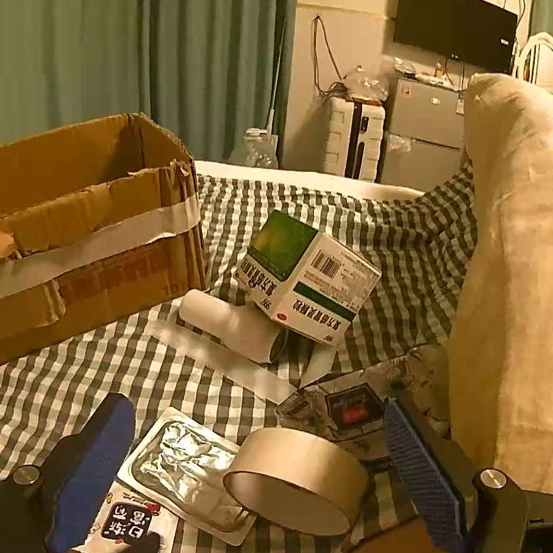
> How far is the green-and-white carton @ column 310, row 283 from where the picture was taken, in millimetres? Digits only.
283
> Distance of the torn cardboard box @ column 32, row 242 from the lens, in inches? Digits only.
9.5
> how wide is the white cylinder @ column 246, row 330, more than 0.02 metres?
Yes.
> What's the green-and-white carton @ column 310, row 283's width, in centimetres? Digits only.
7.6
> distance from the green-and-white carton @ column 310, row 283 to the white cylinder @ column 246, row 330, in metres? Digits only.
0.070
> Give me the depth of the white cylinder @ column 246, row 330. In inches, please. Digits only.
12.4
